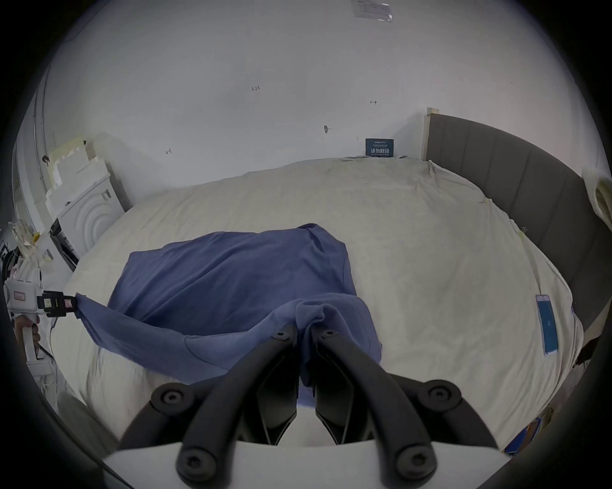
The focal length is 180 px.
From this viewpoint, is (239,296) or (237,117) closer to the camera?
(239,296)

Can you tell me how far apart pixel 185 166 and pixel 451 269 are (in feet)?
4.407

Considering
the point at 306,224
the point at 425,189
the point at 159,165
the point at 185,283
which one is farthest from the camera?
the point at 159,165

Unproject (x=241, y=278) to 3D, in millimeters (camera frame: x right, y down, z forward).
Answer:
(-120, 63, 319)

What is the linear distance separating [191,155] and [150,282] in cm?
89.4

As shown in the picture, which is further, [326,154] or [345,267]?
[326,154]

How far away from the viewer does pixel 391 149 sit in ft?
2.956

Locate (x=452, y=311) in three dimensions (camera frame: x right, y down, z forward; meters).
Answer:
(0.251, 0.115, 0.231)

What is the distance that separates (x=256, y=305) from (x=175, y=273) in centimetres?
24.3

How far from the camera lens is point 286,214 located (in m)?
0.502

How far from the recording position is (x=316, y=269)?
12.71 inches

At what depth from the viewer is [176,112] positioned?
683 mm

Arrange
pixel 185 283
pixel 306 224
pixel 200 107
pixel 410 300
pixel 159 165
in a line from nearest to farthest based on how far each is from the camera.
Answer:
1. pixel 410 300
2. pixel 185 283
3. pixel 306 224
4. pixel 200 107
5. pixel 159 165

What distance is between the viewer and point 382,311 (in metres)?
0.261

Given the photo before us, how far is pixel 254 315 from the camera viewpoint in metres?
0.268

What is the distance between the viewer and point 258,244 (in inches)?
14.91

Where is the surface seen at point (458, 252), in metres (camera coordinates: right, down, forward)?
(0.342, 0.017, 0.313)

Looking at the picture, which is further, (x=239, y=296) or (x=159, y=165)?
(x=159, y=165)

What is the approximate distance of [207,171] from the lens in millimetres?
952

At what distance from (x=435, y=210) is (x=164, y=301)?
2.381 ft

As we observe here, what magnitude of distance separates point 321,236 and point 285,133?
0.763 metres

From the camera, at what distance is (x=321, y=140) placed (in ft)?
2.892

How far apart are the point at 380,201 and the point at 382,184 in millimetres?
129
